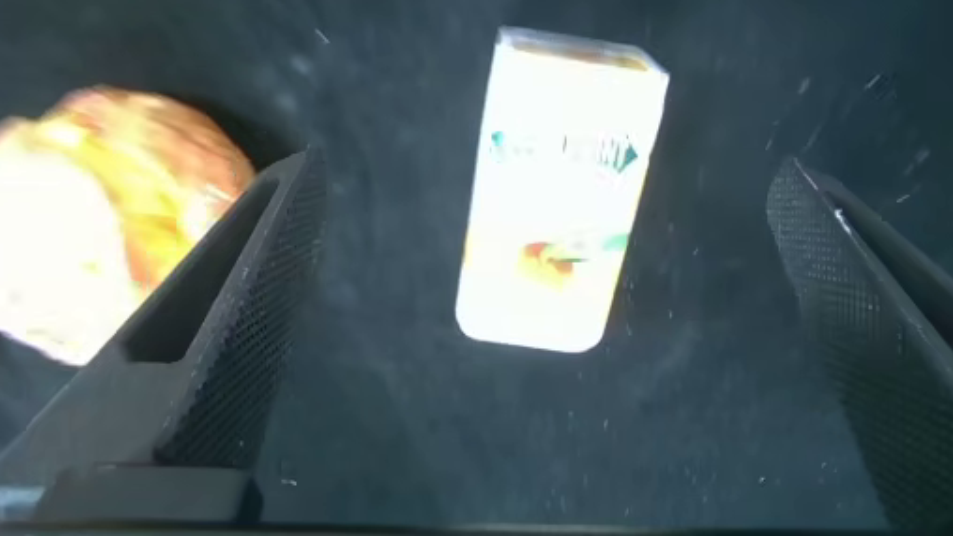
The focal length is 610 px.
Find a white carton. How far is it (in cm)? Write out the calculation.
Location: (559, 190)
Opposite edges: (475, 179), (638, 207)
Size in the image = sqrt((638 - 475)^2 + (207 - 179)^2) = 165 px
Actual size: about 3.9 cm
Distance = focal length * actual size / size in the image = 610 * 3.9 / 165 = 14.4 cm
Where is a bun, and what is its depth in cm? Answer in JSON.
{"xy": [85, 227], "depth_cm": 14.7}
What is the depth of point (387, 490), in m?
0.234
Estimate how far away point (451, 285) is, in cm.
20.1
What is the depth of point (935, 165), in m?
0.182
